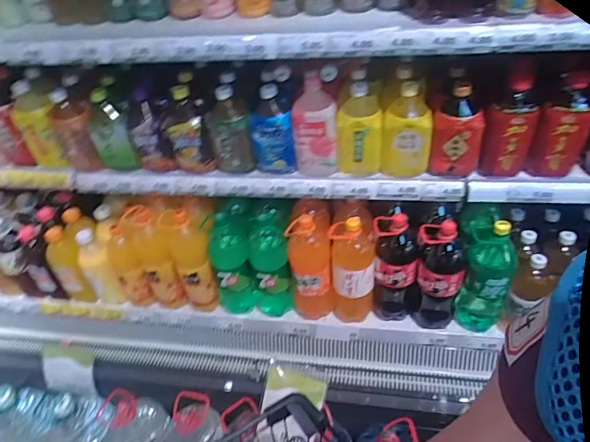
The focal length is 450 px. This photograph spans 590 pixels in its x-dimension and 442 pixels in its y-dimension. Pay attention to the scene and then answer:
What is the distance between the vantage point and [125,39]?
84.6cm

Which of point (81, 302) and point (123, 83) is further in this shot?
point (81, 302)

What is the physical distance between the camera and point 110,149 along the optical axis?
3.410ft

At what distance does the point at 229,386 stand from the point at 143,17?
0.877 m

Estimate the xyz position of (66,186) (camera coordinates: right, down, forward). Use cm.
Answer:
(-56.8, -8.6, 111.2)

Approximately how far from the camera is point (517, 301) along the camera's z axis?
101.1cm

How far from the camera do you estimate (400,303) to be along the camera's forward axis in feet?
3.630

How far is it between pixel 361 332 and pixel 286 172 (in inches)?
18.32

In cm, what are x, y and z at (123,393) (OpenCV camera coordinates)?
(-44.6, 44.7, 115.9)

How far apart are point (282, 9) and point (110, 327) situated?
1001 millimetres

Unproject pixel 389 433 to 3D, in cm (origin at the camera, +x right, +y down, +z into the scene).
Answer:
(20.7, 46.8, 98.0)

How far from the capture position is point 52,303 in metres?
1.315

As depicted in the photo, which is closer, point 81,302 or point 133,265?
point 133,265

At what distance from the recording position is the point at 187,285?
1.153 m

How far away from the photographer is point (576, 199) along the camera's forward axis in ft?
2.827

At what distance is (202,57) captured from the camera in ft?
2.667

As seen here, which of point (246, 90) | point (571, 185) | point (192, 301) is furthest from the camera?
point (192, 301)

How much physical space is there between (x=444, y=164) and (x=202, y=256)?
0.613m

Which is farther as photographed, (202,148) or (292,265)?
(292,265)

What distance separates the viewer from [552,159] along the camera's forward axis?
2.742ft

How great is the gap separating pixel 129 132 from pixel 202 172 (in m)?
0.184

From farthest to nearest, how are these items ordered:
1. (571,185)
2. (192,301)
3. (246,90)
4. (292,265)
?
(192,301)
(292,265)
(246,90)
(571,185)

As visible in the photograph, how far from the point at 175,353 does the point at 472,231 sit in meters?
0.838
